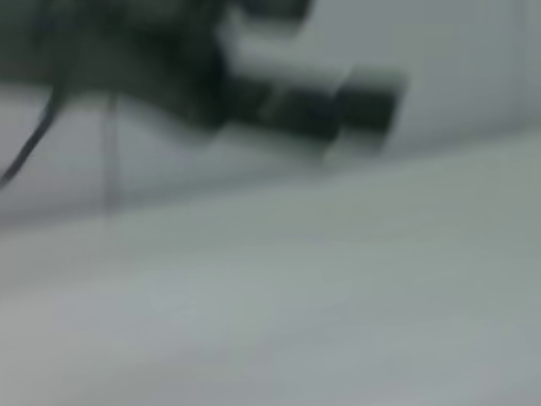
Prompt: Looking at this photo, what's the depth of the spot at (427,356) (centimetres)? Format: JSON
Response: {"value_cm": 59.7}

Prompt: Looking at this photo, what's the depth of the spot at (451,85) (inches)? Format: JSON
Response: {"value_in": 42.5}

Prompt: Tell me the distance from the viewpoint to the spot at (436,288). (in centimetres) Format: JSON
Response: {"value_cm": 69.8}

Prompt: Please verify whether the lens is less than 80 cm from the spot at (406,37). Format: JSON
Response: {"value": false}

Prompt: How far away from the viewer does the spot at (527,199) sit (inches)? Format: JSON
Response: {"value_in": 34.8}

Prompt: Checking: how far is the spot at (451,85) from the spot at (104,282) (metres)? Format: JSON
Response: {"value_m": 0.431}

